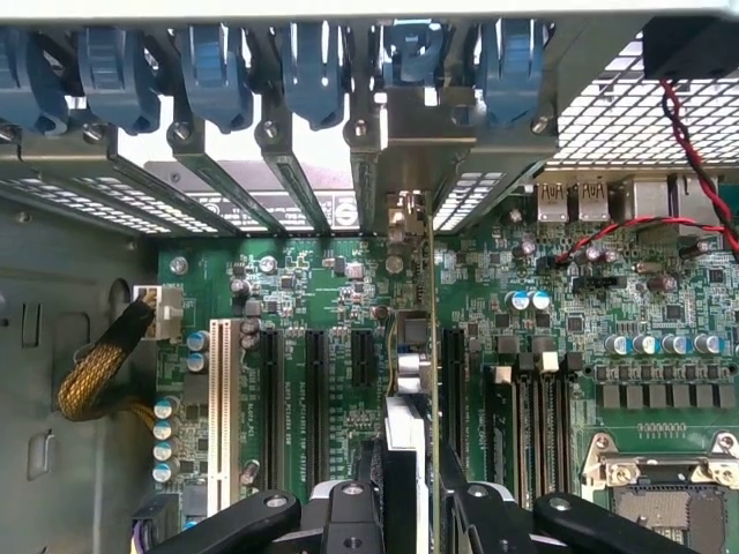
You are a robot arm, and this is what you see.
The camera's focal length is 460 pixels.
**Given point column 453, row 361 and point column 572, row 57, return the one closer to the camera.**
point column 572, row 57

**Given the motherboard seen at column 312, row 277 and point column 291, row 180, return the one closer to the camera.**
point column 291, row 180

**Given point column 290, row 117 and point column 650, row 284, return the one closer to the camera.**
point column 290, row 117

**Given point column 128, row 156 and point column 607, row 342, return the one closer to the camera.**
point column 128, row 156

